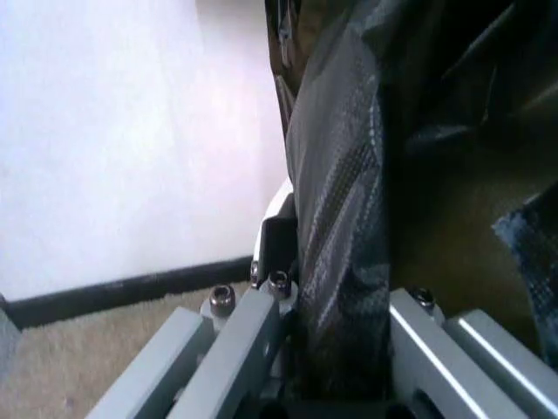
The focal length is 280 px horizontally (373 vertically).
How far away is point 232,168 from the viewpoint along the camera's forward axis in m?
0.450

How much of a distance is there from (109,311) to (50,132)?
28.7 centimetres

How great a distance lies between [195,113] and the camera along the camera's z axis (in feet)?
1.288

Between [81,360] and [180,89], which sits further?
[81,360]

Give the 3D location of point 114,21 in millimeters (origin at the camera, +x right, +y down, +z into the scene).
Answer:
(-186, -163, 320)

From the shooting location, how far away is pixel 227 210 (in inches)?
19.40

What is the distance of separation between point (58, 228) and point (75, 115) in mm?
162

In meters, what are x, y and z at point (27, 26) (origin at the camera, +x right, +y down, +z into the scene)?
(-0.274, -0.152, 0.307)

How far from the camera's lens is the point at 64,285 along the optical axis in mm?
505

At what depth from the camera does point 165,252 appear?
513mm

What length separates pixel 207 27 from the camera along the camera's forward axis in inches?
13.43

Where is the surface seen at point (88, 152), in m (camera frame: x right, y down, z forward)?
(-0.264, -0.062, 0.391)

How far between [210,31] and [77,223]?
0.314m

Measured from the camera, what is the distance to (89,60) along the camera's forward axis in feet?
1.097

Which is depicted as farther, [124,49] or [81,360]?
[81,360]

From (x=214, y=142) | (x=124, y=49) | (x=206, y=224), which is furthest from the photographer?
(x=206, y=224)

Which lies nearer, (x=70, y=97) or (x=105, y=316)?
(x=70, y=97)

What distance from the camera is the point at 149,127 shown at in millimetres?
390

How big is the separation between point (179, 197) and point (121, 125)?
0.117 m

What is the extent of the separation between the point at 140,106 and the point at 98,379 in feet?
1.163

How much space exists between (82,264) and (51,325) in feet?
0.427

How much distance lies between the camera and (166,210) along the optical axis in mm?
467

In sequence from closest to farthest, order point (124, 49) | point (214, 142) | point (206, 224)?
point (124, 49), point (214, 142), point (206, 224)
